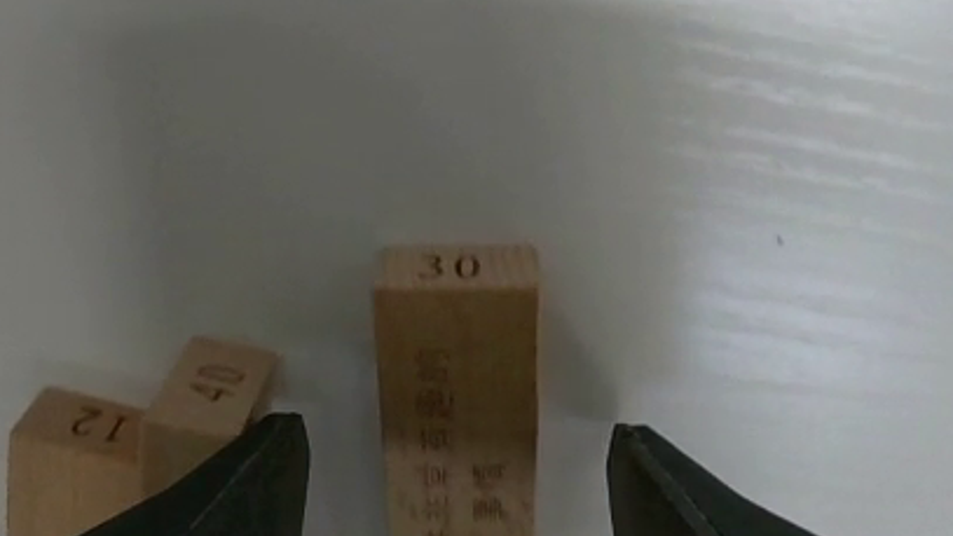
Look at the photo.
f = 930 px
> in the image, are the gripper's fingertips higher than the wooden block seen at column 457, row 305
no
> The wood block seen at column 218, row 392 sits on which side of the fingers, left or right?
left
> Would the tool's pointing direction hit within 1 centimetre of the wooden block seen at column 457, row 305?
no
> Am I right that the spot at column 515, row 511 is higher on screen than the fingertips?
no
